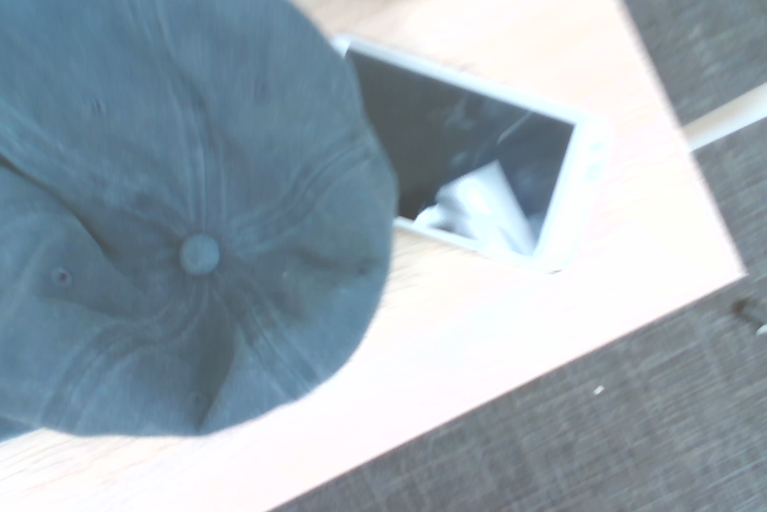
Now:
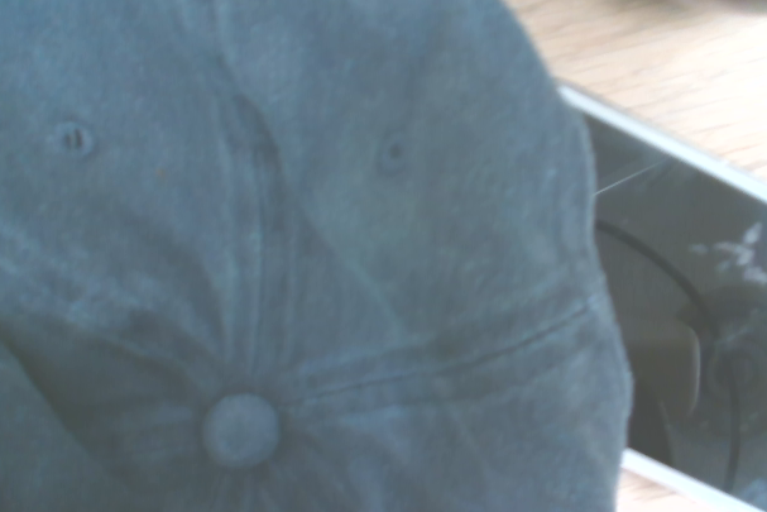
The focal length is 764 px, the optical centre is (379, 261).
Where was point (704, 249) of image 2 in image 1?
[435, 116]
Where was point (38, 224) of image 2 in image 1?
[84, 145]
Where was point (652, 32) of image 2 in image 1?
[394, 3]
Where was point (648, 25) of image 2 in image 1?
[392, 0]
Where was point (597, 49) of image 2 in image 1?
[366, 16]
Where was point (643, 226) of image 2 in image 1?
[403, 107]
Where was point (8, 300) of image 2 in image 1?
[75, 186]
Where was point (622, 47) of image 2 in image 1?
[380, 13]
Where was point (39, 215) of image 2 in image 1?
[84, 140]
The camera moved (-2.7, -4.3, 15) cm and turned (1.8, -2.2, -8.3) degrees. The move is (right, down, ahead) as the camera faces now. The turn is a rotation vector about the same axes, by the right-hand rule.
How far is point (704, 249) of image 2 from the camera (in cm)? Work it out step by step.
Match in image 1: (435, 116)
Lens distortion: small
Corrected for the turn = (435, 116) rotated by (-1.8, 2.2, 8.3) degrees = (483, 152)
Parallax in x = 483 - 704 = -221 px
Pixels from centre = 483 - 379 = 104 px
Depth = (focal length * move right - pixels from centre * move ahead) / parallax = (764 * (-2.7) - 104 * 15) / (-221) = (-2062.8 - 1560) / (-221) = -3622.8 / (-221) = 16.4 cm
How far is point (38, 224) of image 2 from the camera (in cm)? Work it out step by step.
Match in image 1: (84, 145)
Lens distortion: small
Corrected for the turn = (84, 145) rotated by (-1.8, 2.2, 8.3) degrees = (136, 132)
Parallax in x = 136 - 38 = 98 px
Pixels from centre = 136 - 379 = -243 px
Depth = (focal length * move right - pixels from centre * move ahead) / parallax = (764 * (-2.7) - (-243) * 15) / 98 = (-2062.8 - (-3645)) / 98 = 1582.2 / 98 = 16.1 cm
